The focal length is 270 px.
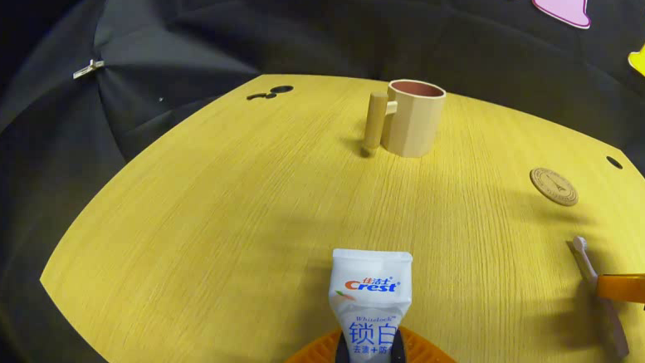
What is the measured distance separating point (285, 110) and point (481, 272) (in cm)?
43.7

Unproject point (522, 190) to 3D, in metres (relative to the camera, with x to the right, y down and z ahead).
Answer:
(0.270, 0.005, 0.288)

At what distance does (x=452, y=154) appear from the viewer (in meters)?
0.357

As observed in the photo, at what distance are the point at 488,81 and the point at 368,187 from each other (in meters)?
0.469

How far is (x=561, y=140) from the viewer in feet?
1.347

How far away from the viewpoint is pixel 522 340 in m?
0.136

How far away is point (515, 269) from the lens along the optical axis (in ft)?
0.641

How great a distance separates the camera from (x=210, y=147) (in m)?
0.398

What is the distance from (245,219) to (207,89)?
620 millimetres

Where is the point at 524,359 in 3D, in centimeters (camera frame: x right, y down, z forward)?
(15.9, 16.2, 12.1)

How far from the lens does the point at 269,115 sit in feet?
1.556

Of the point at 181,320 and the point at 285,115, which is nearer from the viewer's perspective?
the point at 181,320

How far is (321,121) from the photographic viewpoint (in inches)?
17.42

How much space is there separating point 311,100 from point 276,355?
0.493 meters

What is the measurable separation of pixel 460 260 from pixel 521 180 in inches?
7.99

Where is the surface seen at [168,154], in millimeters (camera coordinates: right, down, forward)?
(-266, -61, 399)

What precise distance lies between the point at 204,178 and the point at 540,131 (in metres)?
0.651

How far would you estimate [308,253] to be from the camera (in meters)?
0.232

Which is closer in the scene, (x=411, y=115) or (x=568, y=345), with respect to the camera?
(x=568, y=345)

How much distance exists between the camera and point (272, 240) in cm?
24.6

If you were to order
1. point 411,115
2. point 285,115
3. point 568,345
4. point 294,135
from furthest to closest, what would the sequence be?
point 285,115 → point 294,135 → point 411,115 → point 568,345

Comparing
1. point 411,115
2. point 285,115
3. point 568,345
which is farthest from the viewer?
point 285,115

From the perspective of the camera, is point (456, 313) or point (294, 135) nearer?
point (456, 313)
